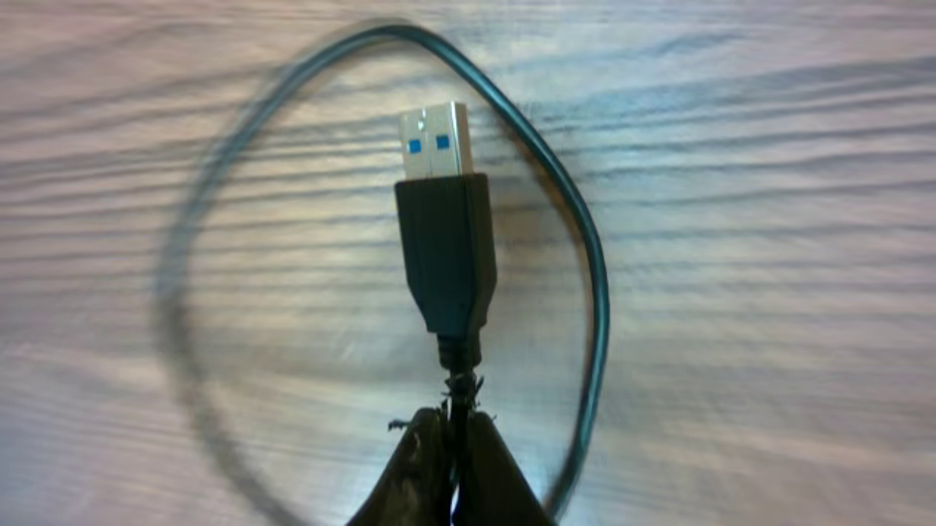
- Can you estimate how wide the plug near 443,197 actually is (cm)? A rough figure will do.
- I'd say 2 cm.
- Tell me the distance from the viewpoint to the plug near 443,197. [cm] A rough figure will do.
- The depth is 10 cm.
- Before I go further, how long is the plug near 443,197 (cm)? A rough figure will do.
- About 6 cm.
